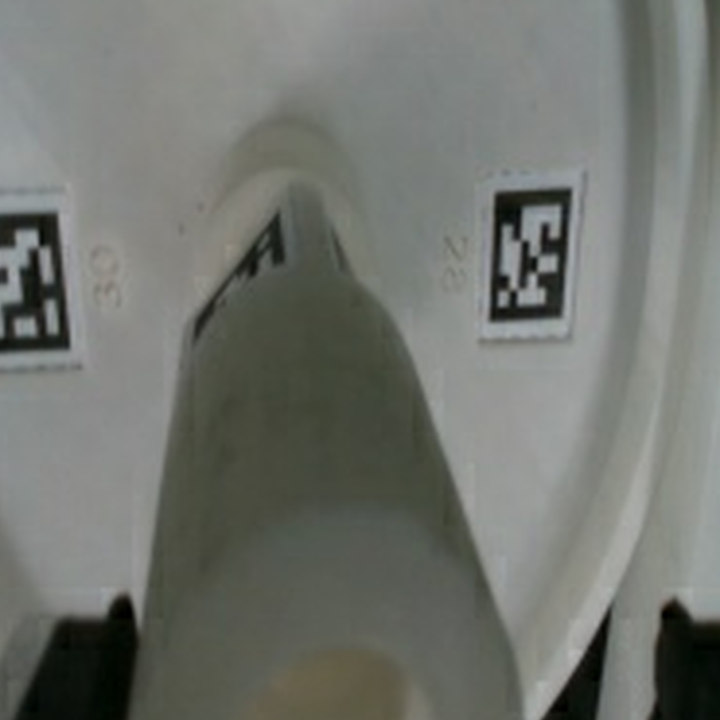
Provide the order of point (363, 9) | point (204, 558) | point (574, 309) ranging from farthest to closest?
point (574, 309)
point (363, 9)
point (204, 558)

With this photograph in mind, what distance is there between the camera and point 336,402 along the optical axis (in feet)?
0.230

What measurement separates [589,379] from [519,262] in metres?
0.030

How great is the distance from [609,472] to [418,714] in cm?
12.6

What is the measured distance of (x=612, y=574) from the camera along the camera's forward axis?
17.4 cm

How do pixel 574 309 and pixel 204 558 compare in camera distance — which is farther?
pixel 574 309

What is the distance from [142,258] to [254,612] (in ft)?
0.341

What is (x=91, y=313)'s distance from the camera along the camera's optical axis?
15.1 centimetres

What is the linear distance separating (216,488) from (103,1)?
9.6cm

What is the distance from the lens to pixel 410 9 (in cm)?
14.3

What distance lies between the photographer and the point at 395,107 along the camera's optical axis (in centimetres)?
14.8

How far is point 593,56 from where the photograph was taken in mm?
151

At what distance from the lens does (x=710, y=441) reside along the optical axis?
154 mm

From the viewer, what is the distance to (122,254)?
148mm

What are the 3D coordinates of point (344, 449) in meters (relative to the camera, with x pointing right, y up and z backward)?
(-0.002, -0.005, -0.065)

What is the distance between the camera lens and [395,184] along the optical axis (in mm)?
153

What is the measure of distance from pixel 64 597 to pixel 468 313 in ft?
0.385

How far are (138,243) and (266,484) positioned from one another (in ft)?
0.325

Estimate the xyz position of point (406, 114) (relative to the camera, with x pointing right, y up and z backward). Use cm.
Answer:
(1.1, 3.4, -14.9)

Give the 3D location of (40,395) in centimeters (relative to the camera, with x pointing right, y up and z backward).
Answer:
(-8.0, -0.5, -15.4)

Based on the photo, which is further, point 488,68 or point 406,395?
point 488,68

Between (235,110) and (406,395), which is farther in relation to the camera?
(235,110)

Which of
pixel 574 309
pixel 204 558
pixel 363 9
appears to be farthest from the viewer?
pixel 574 309
